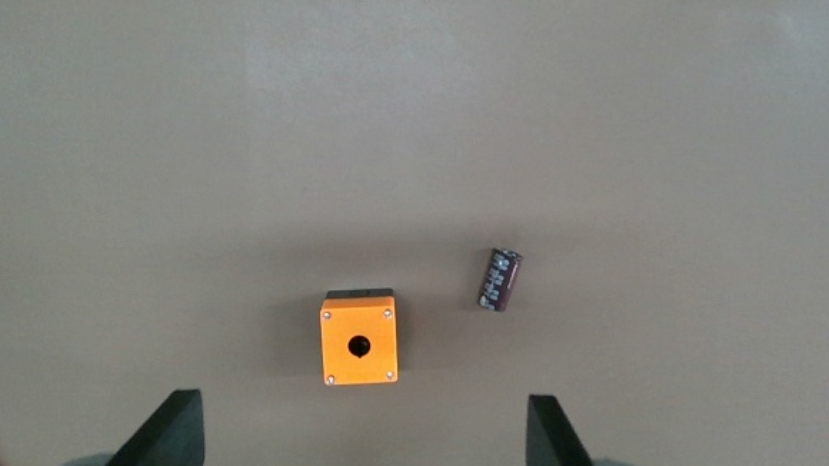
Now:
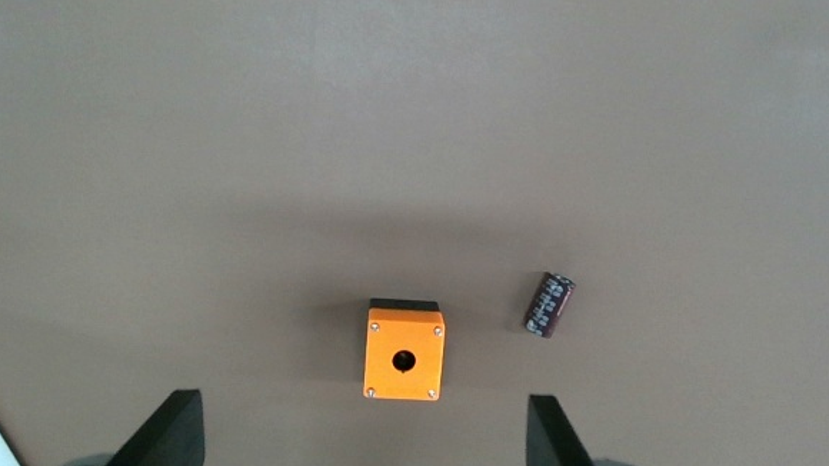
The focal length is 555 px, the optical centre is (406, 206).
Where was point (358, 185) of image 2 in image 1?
[301, 183]
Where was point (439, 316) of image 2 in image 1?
[390, 300]
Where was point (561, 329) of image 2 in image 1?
[513, 302]
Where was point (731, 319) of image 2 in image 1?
[681, 276]
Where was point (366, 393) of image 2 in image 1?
[327, 381]
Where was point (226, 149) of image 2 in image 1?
[173, 162]
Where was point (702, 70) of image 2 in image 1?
[619, 37]
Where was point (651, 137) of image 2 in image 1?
[578, 107]
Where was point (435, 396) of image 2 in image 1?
[393, 378]
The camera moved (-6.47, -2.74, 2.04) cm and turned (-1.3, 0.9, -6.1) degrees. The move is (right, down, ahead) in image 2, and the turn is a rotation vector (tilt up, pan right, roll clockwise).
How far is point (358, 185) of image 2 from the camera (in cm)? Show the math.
Match in image 1: (301, 183)
Lens distortion: small
With the camera's turn undone = (301, 183) rotated by (1.3, -0.9, 6.1) degrees = (296, 159)
Parallax in x = 296 - 358 = -62 px
Pixels from centre = 296 - 406 = -110 px
Depth = (focal length * move right - pixels from centre * move ahead) / parallax = (555 * (-6.47) - (-110) * 2.04) / (-62) = (-3590.85 - (-224.4)) / (-62) = -3366.45 / (-62) = 54.3 cm
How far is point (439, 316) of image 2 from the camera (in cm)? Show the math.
Match in image 1: (390, 300)
Lens distortion: small
With the camera's turn undone = (390, 300) rotated by (1.3, -0.9, 6.1) degrees = (372, 284)
Parallax in x = 372 - 439 = -67 px
Pixels from centre = 372 - 406 = -34 px
Depth = (focal length * move right - pixels from centre * move ahead) / parallax = (555 * (-6.47) - (-34) * 2.04) / (-67) = (-3590.85 - (-69.36)) / (-67) = -3521.49 / (-67) = 52.6 cm
